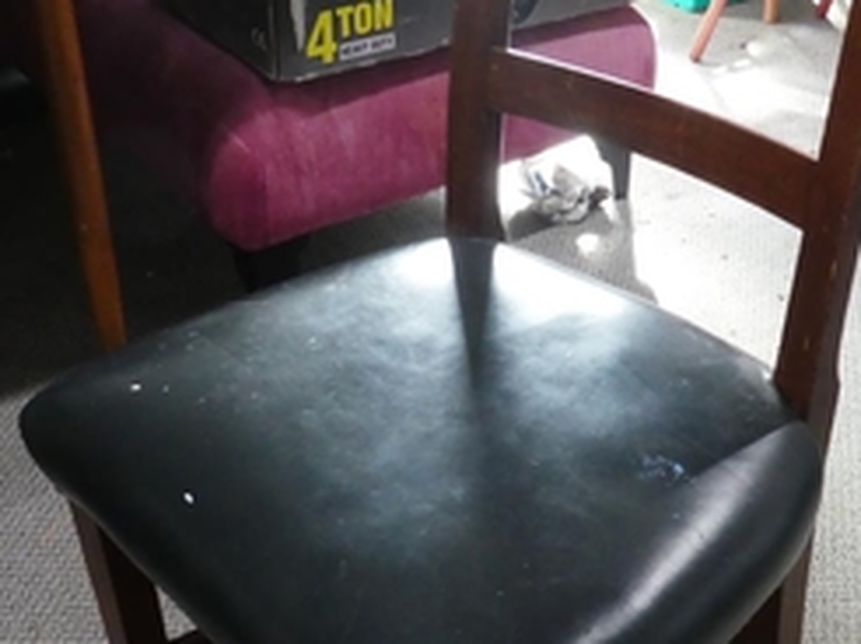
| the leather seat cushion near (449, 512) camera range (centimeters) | 104 |
